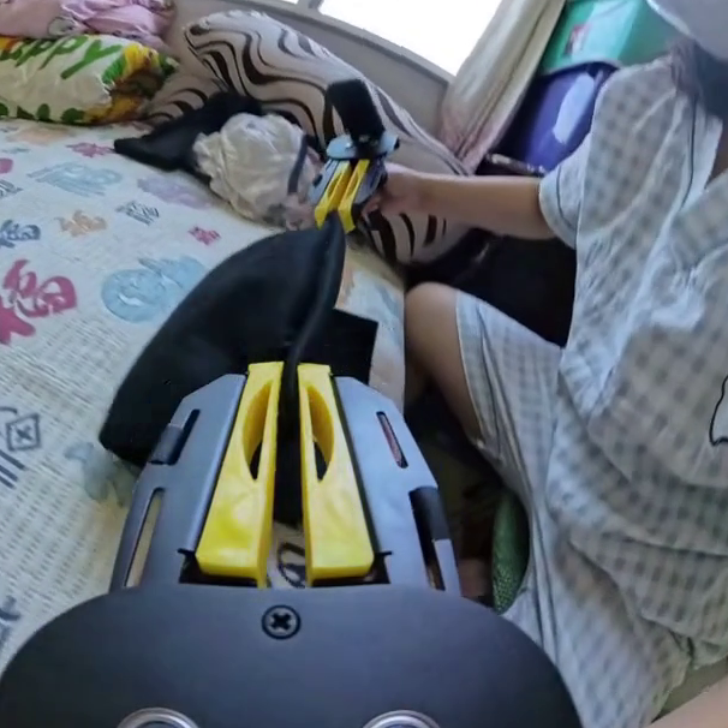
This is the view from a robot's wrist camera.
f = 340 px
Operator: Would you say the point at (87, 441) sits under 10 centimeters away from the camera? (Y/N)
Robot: N.
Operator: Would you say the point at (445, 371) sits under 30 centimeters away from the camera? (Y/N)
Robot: N.
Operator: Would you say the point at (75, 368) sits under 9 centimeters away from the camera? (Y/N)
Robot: N.
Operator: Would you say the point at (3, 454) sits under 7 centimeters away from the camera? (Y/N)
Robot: N.
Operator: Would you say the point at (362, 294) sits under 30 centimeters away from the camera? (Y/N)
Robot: N.
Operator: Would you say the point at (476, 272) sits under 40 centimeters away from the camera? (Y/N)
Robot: N.
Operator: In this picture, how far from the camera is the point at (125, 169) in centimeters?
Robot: Around 49.0 centimeters.
